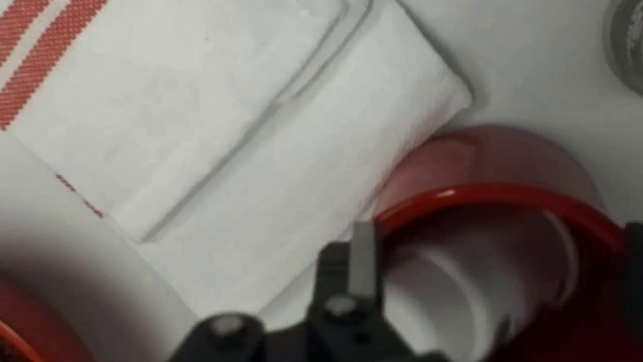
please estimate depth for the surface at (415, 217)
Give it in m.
about 0.18 m
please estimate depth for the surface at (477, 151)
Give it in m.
about 0.21 m
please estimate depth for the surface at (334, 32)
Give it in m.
about 0.23 m
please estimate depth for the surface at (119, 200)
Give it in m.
about 0.28 m
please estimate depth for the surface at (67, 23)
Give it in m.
about 0.26 m
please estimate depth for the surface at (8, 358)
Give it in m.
about 0.30 m
